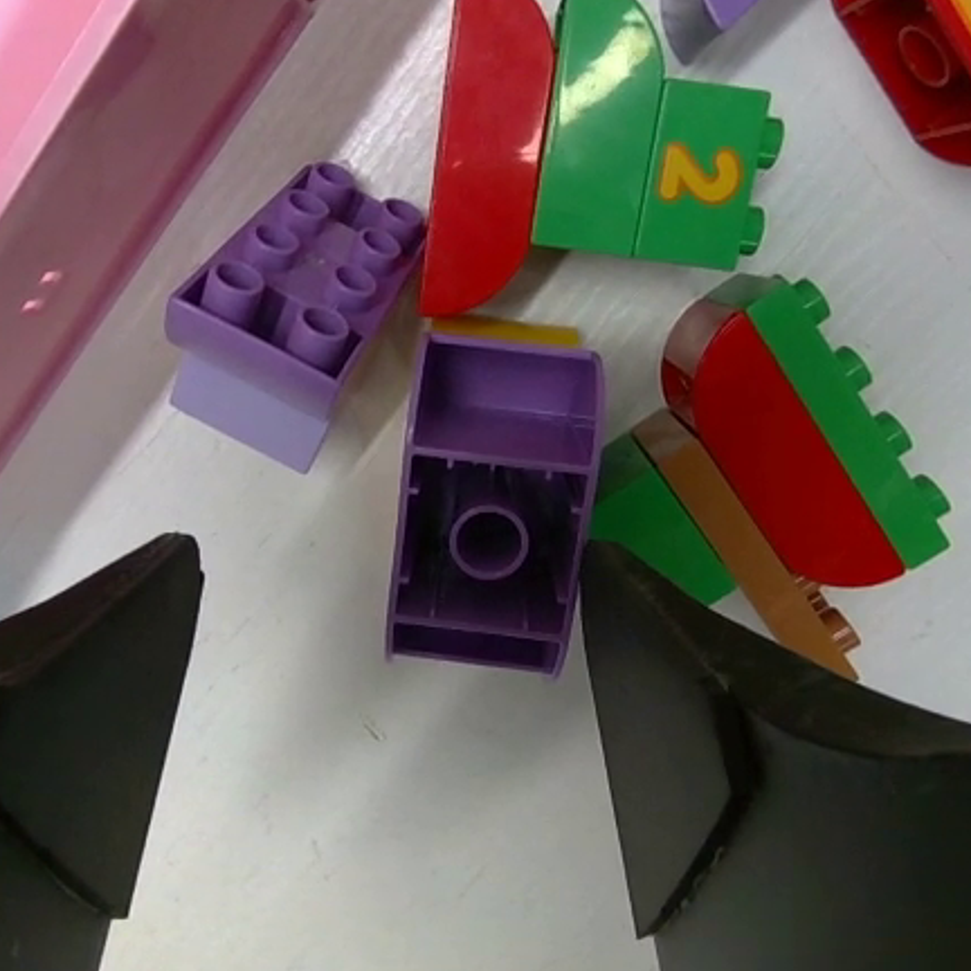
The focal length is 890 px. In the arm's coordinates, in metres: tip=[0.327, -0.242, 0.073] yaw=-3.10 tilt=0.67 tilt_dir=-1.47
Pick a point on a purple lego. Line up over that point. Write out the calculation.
Purple lego: at (506, 416)
Going straight down, the gripper lands at: (385, 559)
Error right in the picture ≈ 0.021 m
Error up in the picture ≈ 0.021 m
Picture right, in the arm's axes = (cos(yaw), sin(yaw)) = (cos(-3.10), sin(-3.10)) = (-0.999, -0.042)
Picture up, in the arm's axes = (-sin(yaw), cos(yaw)) = (0.042, -0.999)
Move = error right · picture right + error up · picture up = 0.021 · (-0.999, -0.042) + 0.021 · (0.042, -0.999) = (-0.020, -0.022) m
New position = tip + move = (0.327, -0.242) + (-0.020, -0.022) = (0.307, -0.264) m
Length of the move = √((-0.020)² + (-0.022)²) = 0.030 m
Lined up to begin with (within 0.02 m)? 0.030 ≥ 0.02, so no
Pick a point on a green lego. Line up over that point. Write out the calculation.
Green lego: at (610, 57)
Going straight down, the gripper lands at: (385, 559)
Error right in the picture ≈ 0.039 m
Error up in the picture ≈ 0.084 m
Picture right, in the arm's axes = (cos(yaw), sin(yaw)) = (cos(-3.10), sin(-3.10)) = (-0.999, -0.042)
Picture up, in the arm's axes = (-sin(yaw), cos(yaw)) = (0.042, -0.999)
Move = error right · picture right + error up · picture up = 0.039 · (-0.999, -0.042) + 0.084 · (0.042, -0.999) = (-0.035, -0.086) m
New position = tip + move = (0.327, -0.242) + (-0.035, -0.086) = (0.292, -0.328) m
Length of the move = √((-0.035)² + (-0.086)²) = 0.093 m
Lined up to begin with (within 0.02 m)? 0.093 ≥ 0.02, so no
